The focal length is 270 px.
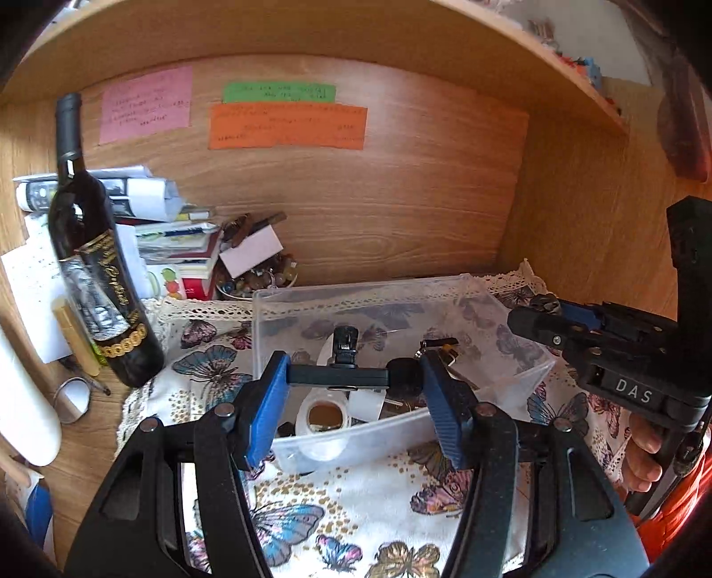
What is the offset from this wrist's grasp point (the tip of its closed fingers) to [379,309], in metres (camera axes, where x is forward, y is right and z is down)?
(0.235, 0.031, -0.005)

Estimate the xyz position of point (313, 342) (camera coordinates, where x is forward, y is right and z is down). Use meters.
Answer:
(0.303, -0.049, 0.063)

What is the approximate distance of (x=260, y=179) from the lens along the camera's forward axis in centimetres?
32.6

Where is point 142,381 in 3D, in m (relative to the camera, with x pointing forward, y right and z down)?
(0.209, -0.225, 0.099)

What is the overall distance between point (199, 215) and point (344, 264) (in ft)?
0.762

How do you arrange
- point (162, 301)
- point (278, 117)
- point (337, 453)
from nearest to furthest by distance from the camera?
point (337, 453) → point (162, 301) → point (278, 117)

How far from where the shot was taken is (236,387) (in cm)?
22.8

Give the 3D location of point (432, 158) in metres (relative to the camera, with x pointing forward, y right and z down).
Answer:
(0.376, 0.116, -0.199)

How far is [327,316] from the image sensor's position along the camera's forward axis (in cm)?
34.3

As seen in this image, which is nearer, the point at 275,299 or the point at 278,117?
the point at 275,299

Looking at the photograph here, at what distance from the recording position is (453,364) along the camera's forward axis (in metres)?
0.292

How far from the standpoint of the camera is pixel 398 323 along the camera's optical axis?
0.347 meters

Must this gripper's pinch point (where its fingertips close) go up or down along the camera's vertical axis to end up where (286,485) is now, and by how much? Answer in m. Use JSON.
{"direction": "down", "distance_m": 0.115}

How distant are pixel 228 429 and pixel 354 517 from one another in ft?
0.506

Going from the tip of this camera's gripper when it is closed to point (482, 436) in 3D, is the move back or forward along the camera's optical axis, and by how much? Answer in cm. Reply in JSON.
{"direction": "back", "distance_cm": 6.8}

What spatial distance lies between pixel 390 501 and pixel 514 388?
142 mm

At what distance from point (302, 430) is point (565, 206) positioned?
1.573 feet

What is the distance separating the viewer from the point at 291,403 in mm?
229

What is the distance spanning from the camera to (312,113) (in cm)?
29.6

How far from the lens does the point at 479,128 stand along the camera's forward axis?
1.188 ft

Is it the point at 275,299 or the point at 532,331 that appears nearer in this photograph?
the point at 532,331

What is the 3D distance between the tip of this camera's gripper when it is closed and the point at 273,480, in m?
0.134

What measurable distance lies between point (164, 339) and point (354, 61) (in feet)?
1.378

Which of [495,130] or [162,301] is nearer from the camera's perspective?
[162,301]

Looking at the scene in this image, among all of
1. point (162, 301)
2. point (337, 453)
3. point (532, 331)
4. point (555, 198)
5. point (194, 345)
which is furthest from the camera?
point (555, 198)

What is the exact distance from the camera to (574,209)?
32.2cm

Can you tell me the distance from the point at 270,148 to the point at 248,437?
339 mm
